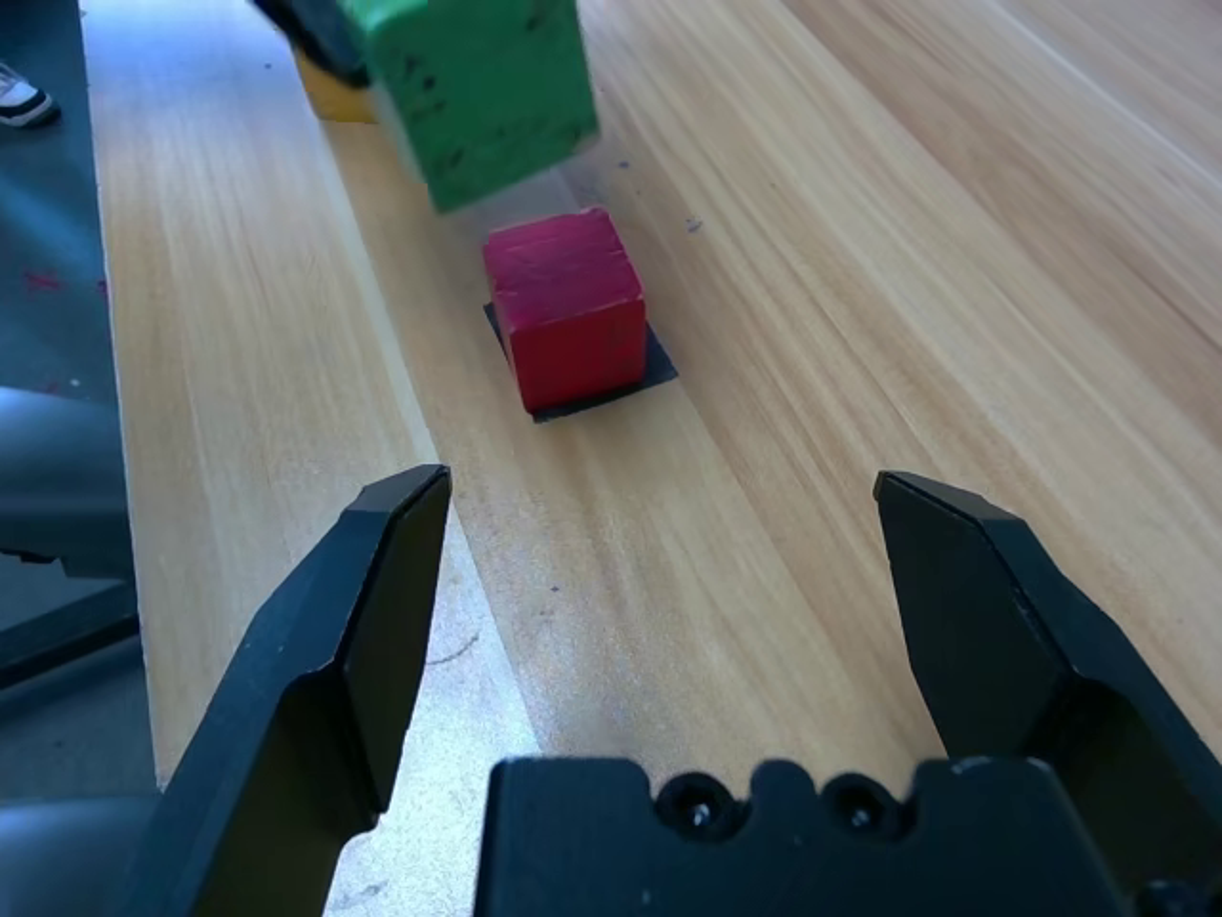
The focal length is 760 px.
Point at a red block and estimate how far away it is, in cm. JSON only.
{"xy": [566, 285], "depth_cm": 21.3}
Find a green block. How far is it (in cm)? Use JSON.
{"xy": [485, 77], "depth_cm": 14.5}
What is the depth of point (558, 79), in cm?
15.2
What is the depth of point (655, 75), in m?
0.327
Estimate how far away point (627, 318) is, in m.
0.215
